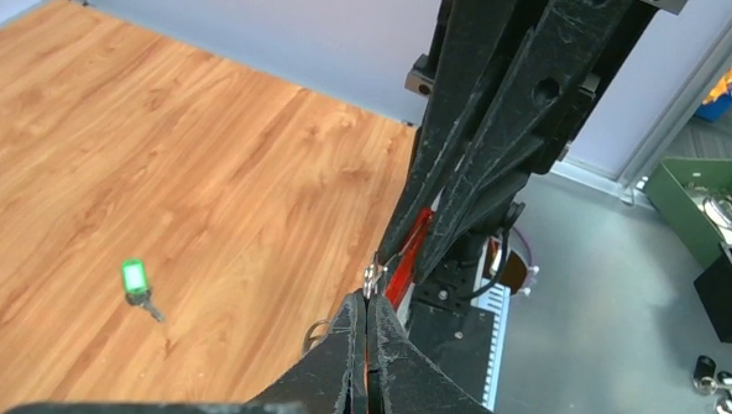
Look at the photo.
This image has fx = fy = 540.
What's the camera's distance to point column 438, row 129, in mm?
191 mm
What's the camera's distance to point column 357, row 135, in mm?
838 mm
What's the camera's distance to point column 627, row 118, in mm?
823 mm
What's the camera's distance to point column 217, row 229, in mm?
647 mm
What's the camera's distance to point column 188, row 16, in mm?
955 mm
